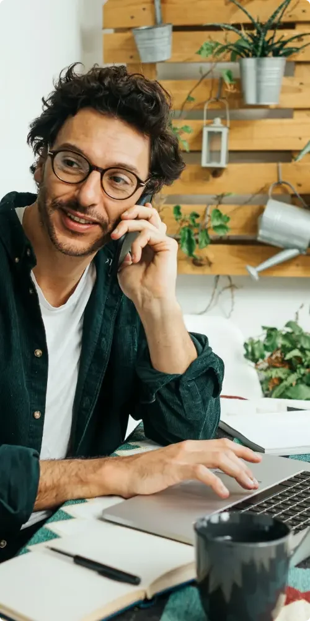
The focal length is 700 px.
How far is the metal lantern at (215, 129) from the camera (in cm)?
276.6
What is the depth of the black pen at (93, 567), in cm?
61.3
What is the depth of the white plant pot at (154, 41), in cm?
271.7
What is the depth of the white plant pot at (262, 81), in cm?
263.3
